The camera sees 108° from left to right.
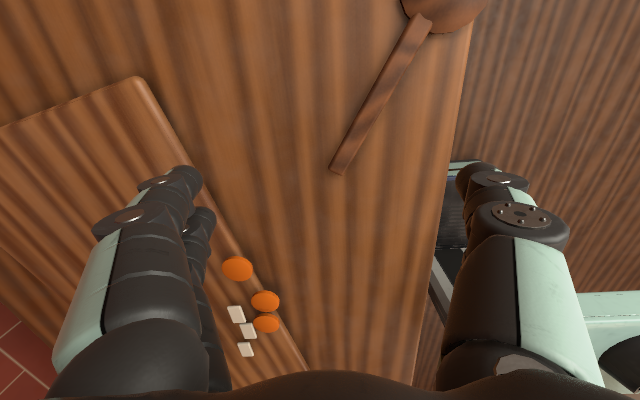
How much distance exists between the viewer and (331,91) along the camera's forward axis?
0.927ft

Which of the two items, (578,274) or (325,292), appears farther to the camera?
(578,274)

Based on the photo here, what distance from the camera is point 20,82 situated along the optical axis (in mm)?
285

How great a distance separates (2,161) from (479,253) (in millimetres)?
538

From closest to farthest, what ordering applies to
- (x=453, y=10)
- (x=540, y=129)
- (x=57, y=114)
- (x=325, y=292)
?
1. (x=453, y=10)
2. (x=57, y=114)
3. (x=325, y=292)
4. (x=540, y=129)

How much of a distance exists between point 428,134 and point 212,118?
0.915 ft

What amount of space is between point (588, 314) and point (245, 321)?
0.739 m

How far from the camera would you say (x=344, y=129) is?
0.994 feet

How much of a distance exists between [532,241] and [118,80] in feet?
1.325

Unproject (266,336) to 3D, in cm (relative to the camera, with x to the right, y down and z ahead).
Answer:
(-11.0, 28.1, 48.2)

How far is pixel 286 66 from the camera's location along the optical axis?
0.890ft

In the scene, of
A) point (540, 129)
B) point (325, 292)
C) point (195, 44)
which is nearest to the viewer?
point (195, 44)

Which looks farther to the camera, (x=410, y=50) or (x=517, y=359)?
(x=410, y=50)

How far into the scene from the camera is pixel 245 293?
424 millimetres

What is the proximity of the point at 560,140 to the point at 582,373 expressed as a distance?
166.2cm

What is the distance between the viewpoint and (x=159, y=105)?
0.290 meters

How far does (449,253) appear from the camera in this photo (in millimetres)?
1140

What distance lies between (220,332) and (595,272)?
2351 millimetres

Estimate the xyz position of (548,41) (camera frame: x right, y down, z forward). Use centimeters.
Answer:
(96.8, -67.1, 99.3)

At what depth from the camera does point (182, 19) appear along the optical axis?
0.253 meters

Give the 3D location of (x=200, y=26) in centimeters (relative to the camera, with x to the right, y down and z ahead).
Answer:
(-13.0, -18.9, 25.5)

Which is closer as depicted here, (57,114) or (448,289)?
(57,114)

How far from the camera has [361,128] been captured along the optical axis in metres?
0.293
